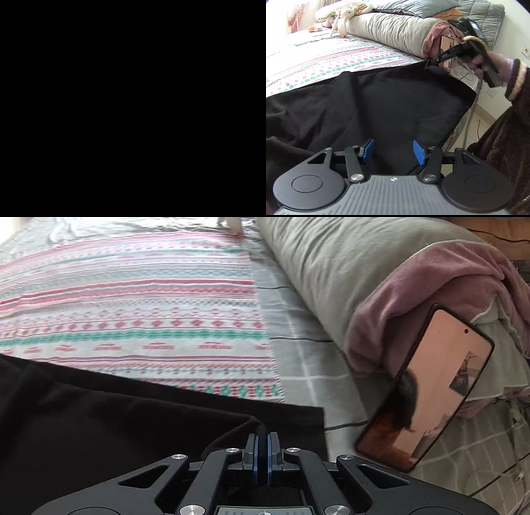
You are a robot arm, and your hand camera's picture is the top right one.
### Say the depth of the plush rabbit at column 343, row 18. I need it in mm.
~567 mm

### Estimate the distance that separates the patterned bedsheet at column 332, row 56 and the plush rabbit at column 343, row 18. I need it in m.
~0.445 m

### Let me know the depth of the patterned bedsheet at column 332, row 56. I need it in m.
~0.383 m

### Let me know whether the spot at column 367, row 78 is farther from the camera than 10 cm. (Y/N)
Y

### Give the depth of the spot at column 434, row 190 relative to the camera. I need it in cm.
~5.0 cm

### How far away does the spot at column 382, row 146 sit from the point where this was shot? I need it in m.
~0.173 m

